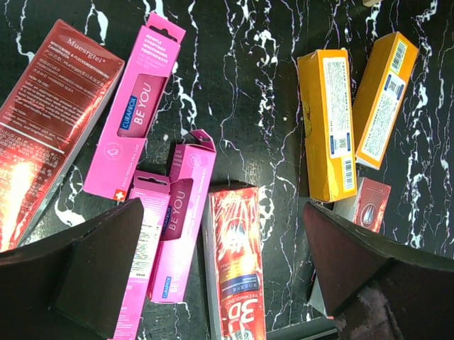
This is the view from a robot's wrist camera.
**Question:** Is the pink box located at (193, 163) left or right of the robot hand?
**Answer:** left

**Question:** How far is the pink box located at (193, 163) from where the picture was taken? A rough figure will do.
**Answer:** 11 inches

